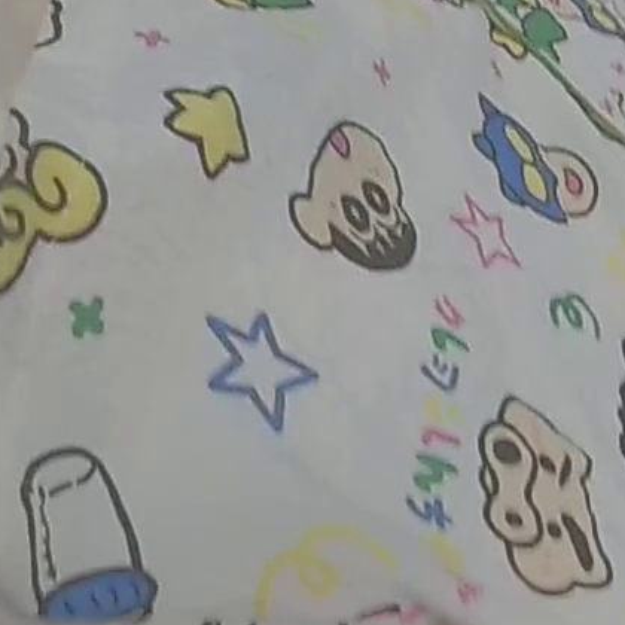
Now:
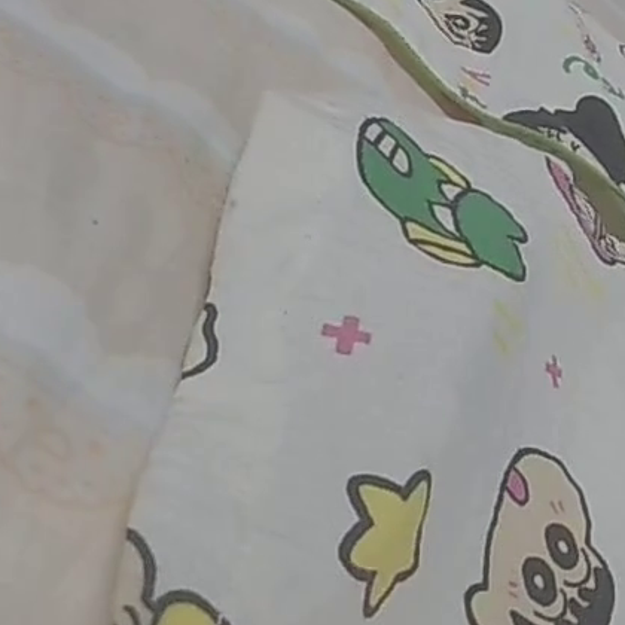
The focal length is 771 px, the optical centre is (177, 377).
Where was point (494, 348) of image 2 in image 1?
[271, 77]
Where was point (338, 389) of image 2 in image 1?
[115, 100]
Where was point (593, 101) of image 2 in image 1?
out of view
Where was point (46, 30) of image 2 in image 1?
out of view
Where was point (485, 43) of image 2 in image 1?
out of view
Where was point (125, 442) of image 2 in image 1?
out of view
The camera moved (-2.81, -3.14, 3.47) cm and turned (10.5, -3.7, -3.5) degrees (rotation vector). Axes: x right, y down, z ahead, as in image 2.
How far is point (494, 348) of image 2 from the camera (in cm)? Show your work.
Same point in image 1: (271, 77)
Lens distortion: too large to triangulate
Estimated depth ≈ 15.5 cm
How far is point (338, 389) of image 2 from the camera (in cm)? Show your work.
Same point in image 1: (115, 100)
Lens distortion: too large to triangulate
Estimated depth ≈ 13.3 cm
